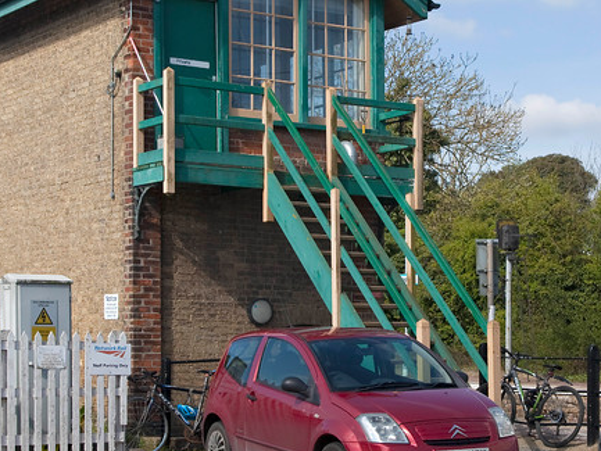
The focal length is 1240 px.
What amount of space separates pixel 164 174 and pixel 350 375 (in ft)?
16.6

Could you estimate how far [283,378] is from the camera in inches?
452

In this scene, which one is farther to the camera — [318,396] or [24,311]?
[24,311]

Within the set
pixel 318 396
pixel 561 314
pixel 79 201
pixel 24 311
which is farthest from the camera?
pixel 561 314

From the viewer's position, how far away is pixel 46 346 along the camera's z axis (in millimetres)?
12993

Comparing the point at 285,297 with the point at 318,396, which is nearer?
the point at 318,396

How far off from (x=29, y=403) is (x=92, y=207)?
14.9ft

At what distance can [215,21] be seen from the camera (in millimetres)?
17074

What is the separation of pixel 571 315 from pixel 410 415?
28001 millimetres

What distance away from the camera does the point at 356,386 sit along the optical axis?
10892mm

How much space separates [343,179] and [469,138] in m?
26.4

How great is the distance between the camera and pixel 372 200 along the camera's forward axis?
49.9 feet

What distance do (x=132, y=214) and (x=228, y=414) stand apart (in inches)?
186

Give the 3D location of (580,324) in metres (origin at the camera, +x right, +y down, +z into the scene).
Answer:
(8.30, 2.93, 36.25)

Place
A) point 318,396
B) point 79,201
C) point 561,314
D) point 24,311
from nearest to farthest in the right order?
point 318,396 < point 24,311 < point 79,201 < point 561,314

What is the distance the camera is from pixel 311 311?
697 inches

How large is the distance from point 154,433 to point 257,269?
286 centimetres

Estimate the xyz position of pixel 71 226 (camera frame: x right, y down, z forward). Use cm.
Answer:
(-318, 2, 1750)

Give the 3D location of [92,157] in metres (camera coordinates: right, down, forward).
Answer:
(-2.83, -0.93, 17.08)

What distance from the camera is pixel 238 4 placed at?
17.3m

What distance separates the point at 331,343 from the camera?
1148 cm

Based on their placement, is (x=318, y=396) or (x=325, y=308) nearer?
(x=318, y=396)

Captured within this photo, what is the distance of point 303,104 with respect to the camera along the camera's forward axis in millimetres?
17480
